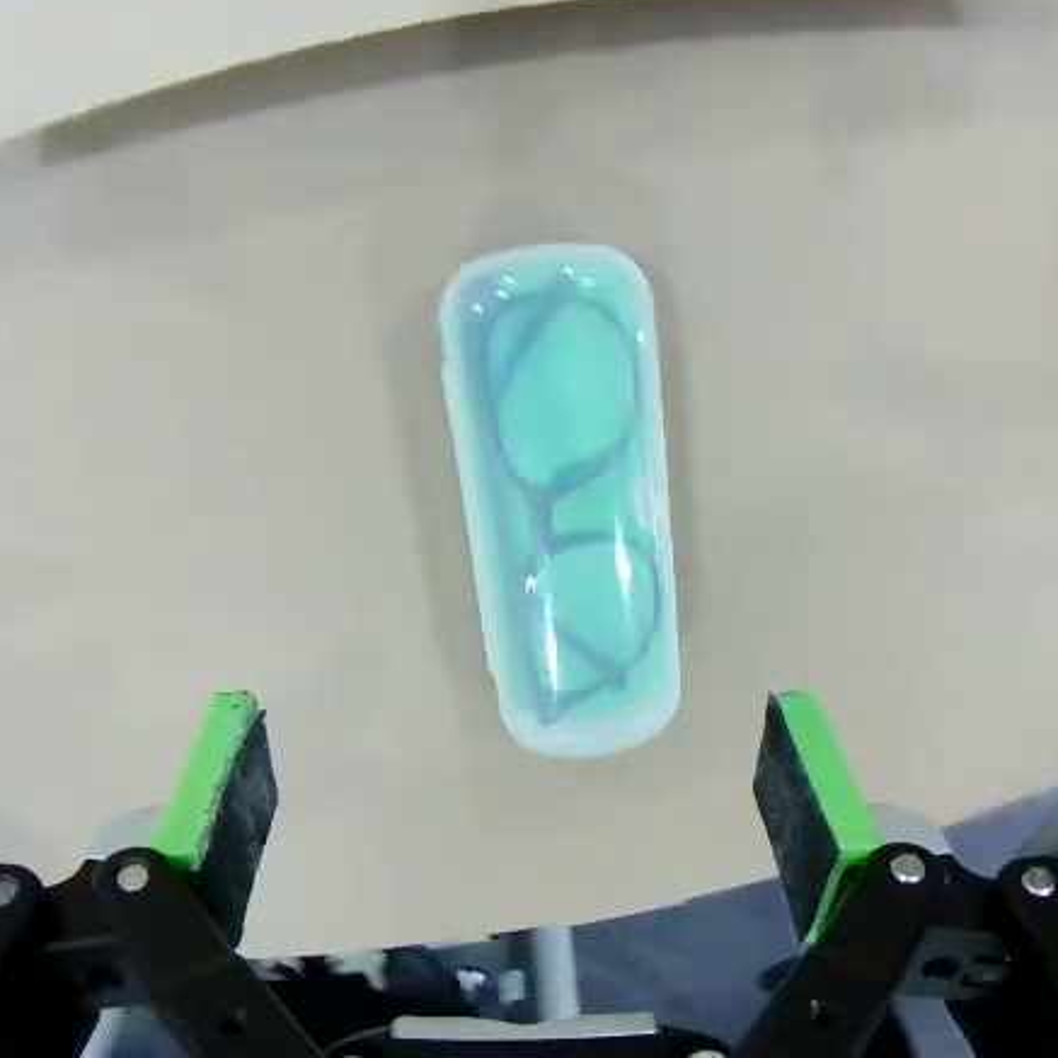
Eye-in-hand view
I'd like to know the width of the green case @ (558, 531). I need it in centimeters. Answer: 6.2 cm.
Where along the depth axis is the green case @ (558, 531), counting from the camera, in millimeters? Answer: 262 mm.
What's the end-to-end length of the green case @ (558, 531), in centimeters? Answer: 16.4 cm.
